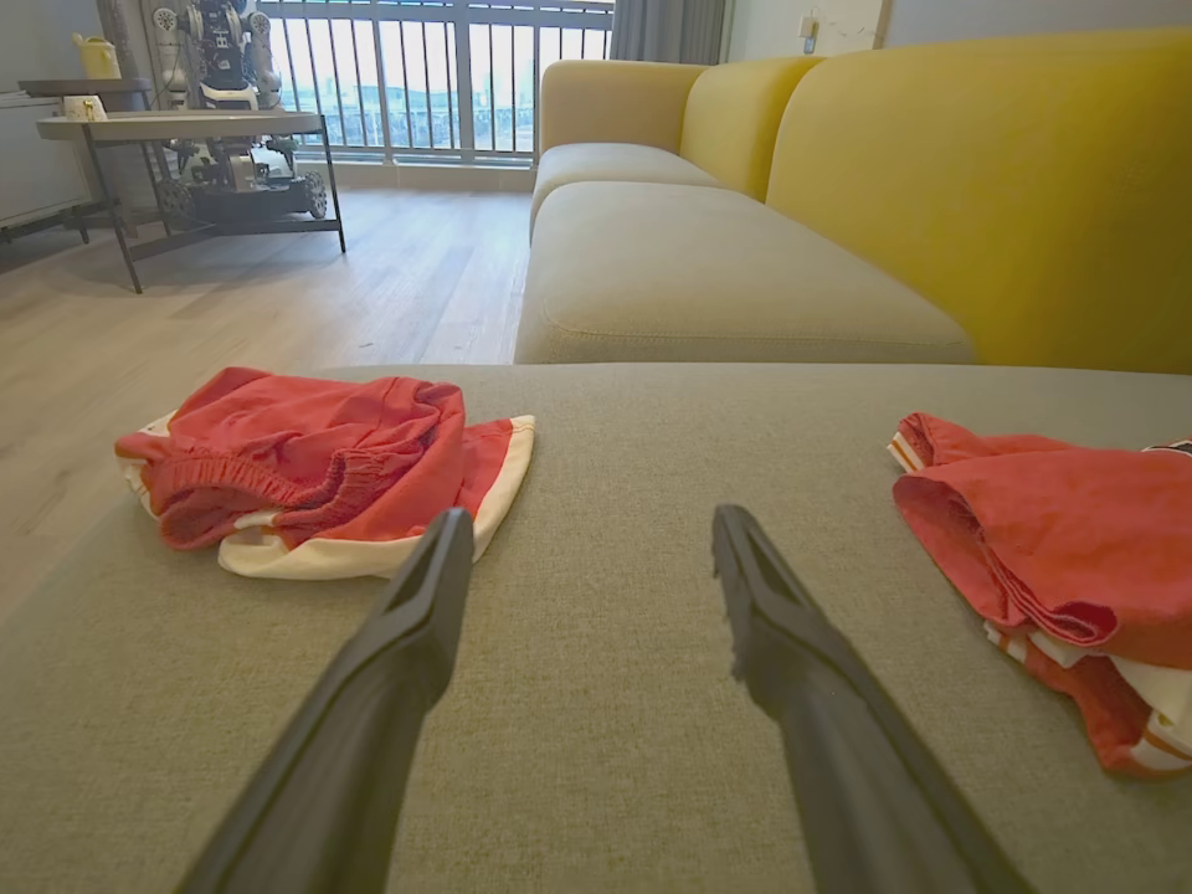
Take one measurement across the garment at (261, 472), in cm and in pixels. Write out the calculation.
Real span ~ 20.3 cm
Opposite edges: (121, 464), (518, 488)
Span in the image = sqrt((518 - 121)**2 + (488 - 464)**2) = 398 px
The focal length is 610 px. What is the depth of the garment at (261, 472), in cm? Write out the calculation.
Depth = focal length * real span / span in the image = 610 * 20.3 / 398 = 31.1 cm
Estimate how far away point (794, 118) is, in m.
1.446
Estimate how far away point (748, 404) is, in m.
0.433
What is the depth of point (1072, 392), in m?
0.481
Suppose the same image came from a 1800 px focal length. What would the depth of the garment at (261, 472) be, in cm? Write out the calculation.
Depth = focal length * real span / span in the image = 1800 * 20.3 / 398 = 91.8 cm
